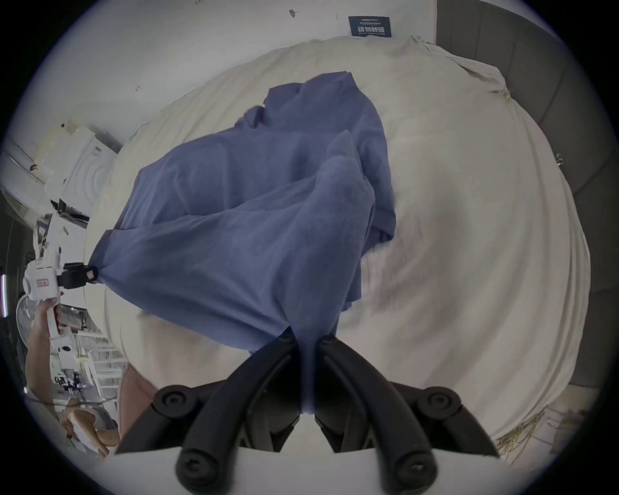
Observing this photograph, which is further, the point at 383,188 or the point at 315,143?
the point at 315,143

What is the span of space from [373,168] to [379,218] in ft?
0.19

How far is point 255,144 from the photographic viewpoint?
0.741 feet

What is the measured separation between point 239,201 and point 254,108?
18.1 cm

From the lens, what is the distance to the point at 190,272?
0.19m

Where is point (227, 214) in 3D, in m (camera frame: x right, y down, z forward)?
(-0.093, -0.038, 0.193)

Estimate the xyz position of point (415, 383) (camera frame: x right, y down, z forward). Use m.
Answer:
(0.103, 0.131, 0.126)

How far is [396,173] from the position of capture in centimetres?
18.0

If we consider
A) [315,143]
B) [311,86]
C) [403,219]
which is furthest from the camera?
[311,86]

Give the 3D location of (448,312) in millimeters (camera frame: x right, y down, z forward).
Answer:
(132, 62, 135)

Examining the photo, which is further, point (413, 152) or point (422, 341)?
point (413, 152)

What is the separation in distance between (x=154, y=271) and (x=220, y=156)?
194 millimetres

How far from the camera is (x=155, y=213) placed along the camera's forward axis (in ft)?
0.83

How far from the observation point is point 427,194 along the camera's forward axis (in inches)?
6.51

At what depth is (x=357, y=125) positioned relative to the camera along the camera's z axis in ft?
0.64

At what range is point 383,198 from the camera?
0.559ft

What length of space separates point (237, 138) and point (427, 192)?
274 millimetres

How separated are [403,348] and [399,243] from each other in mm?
102

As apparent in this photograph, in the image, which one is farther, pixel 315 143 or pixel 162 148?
pixel 162 148

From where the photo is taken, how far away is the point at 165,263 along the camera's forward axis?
196mm

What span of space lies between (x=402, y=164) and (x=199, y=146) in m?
0.33

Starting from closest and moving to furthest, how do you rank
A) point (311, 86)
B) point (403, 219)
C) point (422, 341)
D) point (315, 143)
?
point (422, 341) → point (403, 219) → point (315, 143) → point (311, 86)

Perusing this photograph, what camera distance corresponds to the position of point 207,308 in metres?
0.18
